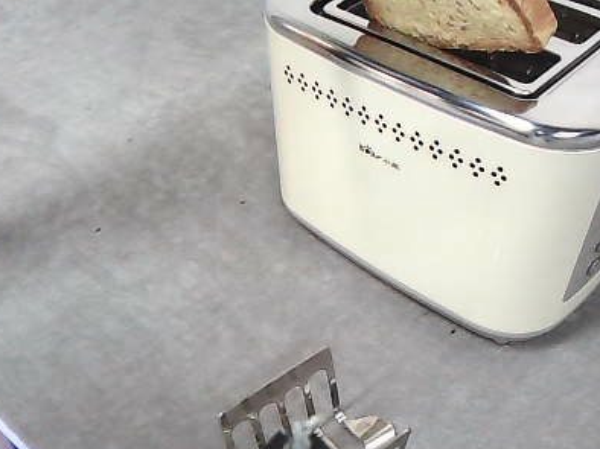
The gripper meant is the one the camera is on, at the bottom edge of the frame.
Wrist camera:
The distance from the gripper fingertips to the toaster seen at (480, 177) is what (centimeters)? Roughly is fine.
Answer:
28 cm.
